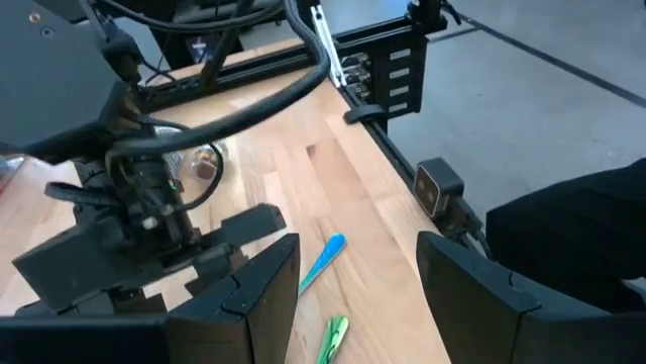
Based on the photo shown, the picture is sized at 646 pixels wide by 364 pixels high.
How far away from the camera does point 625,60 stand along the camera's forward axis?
6.496ft

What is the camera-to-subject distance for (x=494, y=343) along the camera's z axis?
65mm

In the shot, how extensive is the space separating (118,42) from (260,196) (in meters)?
0.226

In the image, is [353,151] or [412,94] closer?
[353,151]

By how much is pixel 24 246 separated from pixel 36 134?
383 millimetres

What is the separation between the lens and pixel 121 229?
16.0 cm

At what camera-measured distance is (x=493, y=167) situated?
4.926 ft

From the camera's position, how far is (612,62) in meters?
1.993

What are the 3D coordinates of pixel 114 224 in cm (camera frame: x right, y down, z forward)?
(-10.3, 1.9, 15.8)

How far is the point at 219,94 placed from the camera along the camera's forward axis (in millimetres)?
620

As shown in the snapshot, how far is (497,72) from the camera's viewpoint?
2.102 meters

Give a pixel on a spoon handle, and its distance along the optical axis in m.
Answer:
(323,262), 0.320 m

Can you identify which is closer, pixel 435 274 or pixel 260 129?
pixel 435 274

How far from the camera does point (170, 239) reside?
0.667ft

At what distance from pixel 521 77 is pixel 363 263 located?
219.6cm

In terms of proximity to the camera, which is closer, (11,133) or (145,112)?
(11,133)

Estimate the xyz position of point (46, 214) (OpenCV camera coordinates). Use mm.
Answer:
(-382, 40, 443)

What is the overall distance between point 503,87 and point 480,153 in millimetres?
666
